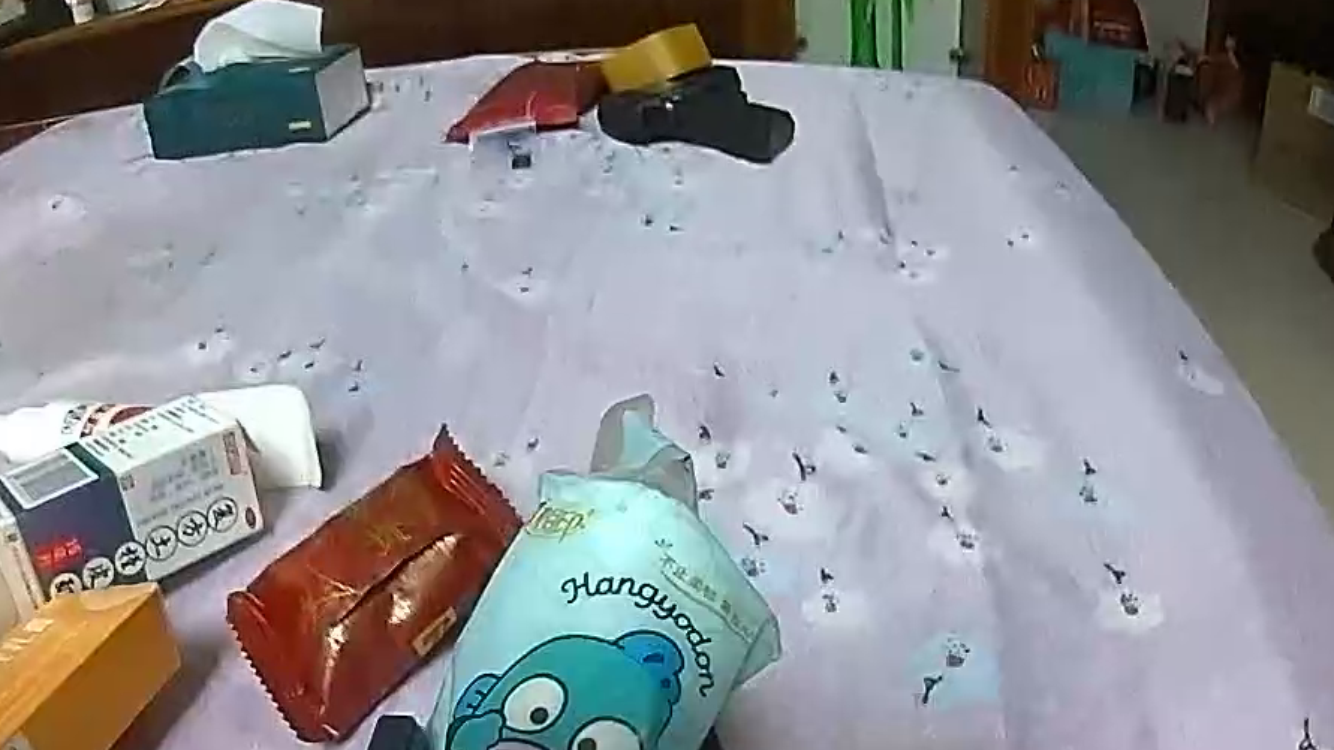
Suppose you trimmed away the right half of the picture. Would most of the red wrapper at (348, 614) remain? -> Yes
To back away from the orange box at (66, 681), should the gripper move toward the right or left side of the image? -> Right
